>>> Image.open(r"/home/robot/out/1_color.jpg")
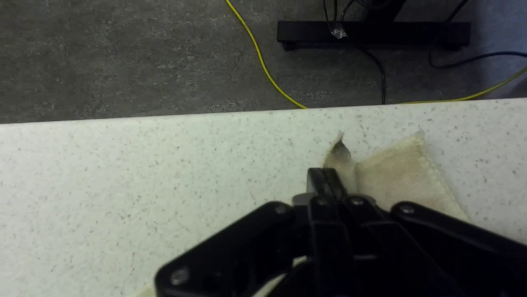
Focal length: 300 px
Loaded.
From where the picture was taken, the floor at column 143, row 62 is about 1212 millimeters away.
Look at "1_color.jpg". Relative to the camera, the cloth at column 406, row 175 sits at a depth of 192 millimeters.
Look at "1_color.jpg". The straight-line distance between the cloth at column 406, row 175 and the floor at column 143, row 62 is 1227 millimeters.
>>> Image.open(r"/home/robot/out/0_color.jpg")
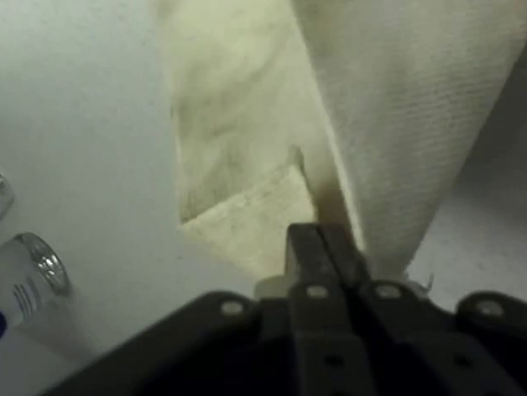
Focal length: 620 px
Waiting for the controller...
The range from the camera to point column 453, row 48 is 171 millimeters.
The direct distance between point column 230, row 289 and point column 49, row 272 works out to 198 millimeters.
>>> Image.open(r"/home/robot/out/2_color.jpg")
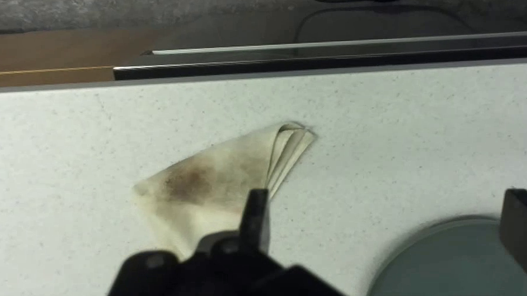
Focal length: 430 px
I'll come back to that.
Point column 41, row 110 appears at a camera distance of 461 millimeters.
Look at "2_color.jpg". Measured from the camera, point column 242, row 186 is 469 millimeters away.
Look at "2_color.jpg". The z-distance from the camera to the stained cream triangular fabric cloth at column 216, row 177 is 467 millimeters.
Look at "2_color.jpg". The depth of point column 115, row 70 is 502 millimeters.
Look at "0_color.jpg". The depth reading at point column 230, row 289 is 420 millimeters.
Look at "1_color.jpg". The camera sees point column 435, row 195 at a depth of 187 millimeters.
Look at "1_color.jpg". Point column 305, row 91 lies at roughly 1109 millimeters from the camera.
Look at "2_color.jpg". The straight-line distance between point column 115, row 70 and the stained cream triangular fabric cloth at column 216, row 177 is 171 millimeters.
